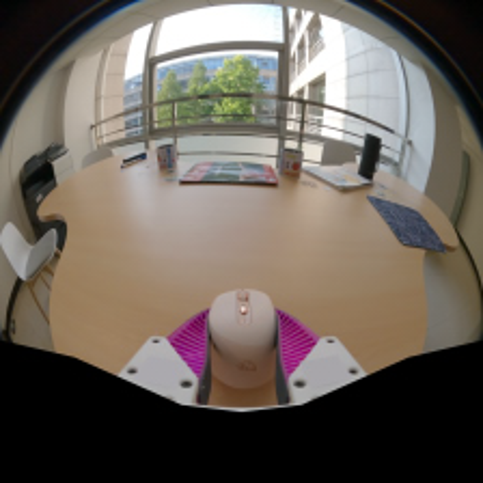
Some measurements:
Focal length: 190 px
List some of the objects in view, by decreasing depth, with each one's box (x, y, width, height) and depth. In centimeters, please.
1. white chair: [321, 140, 35, 26]; 125.7 cm
2. white chair: [82, 147, 30, 21]; 120.3 cm
3. black rectangular speaker: [358, 134, 24, 45]; 62.5 cm
4. printed mug: [157, 144, 20, 26]; 59.0 cm
5. white magazine: [302, 166, 71, 24]; 57.7 cm
6. colourful book: [179, 162, 99, 23]; 55.9 cm
7. printed mug: [280, 149, 24, 28]; 52.0 cm

